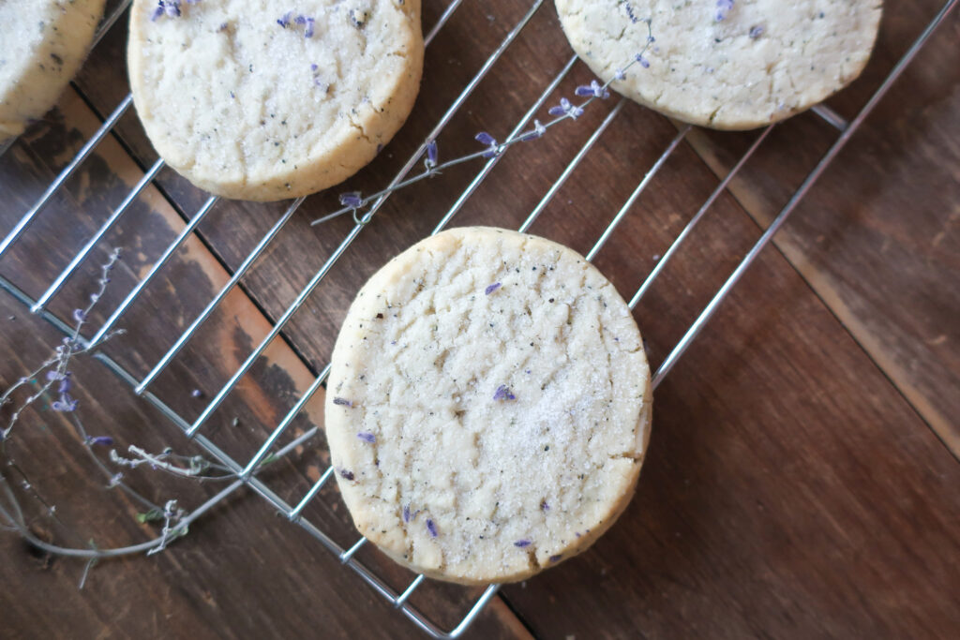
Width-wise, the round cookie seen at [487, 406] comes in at 0.060 m.
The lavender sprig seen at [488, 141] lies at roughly 0.167 m from the camera.
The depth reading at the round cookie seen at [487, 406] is 0.160 m.
